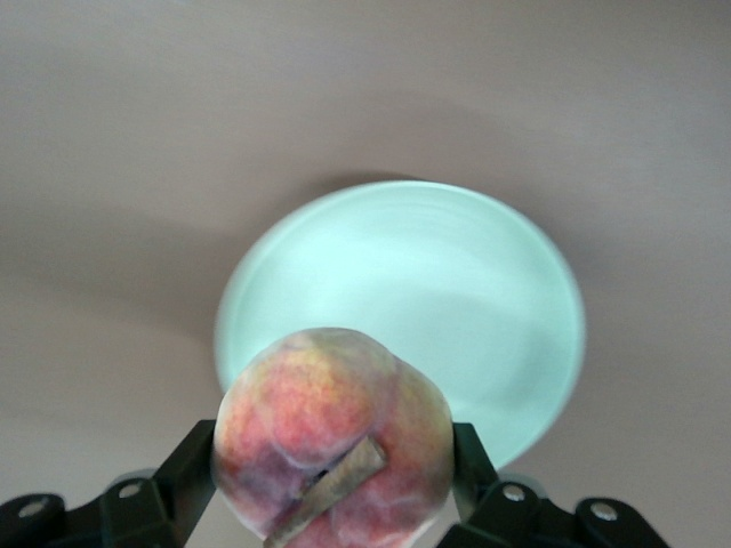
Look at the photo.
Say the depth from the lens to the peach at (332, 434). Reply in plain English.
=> Looks like 119 millimeters.
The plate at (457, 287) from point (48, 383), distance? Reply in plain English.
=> I'd say 288 millimeters.
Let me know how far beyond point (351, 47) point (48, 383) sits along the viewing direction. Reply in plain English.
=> Looks like 65 millimeters.
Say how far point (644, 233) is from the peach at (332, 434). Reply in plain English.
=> It comes to 253 millimeters.
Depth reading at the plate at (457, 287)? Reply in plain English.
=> Around 280 millimeters.
